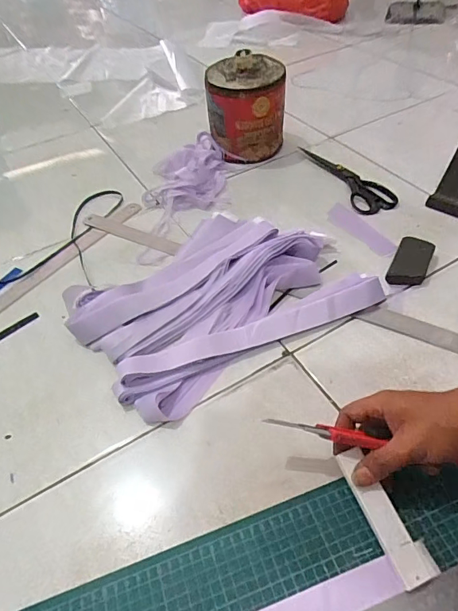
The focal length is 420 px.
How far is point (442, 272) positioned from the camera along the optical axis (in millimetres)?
603

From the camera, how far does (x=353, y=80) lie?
1134mm

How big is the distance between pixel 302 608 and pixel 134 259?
498 millimetres

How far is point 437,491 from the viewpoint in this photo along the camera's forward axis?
1.345 ft

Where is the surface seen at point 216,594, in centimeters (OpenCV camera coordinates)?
(-1.1, 25.2, 36.6)

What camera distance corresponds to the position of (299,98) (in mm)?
996

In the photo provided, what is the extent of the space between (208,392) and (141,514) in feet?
0.485

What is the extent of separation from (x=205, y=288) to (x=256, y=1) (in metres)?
1.348

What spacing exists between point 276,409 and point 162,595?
212 mm

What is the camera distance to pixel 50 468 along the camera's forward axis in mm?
454

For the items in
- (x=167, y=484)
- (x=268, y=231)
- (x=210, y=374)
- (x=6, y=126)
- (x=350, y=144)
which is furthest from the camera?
(x=6, y=126)

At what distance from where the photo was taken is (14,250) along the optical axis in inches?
27.41

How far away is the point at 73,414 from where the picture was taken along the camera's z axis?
49.2 centimetres

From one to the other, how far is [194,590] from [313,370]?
258mm

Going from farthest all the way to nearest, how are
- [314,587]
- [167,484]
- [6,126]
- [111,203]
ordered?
[6,126] > [111,203] > [167,484] > [314,587]

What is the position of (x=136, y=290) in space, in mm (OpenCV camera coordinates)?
(-129, -20, 583)

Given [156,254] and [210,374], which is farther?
[156,254]

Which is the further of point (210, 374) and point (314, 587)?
point (210, 374)

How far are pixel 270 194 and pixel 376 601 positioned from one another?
628 mm

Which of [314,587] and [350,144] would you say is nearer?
[314,587]

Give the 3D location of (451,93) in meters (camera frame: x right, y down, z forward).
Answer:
(0.534, -0.508, 1.007)

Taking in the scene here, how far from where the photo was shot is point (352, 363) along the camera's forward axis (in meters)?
0.516

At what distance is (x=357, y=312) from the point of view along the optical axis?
1.827 ft
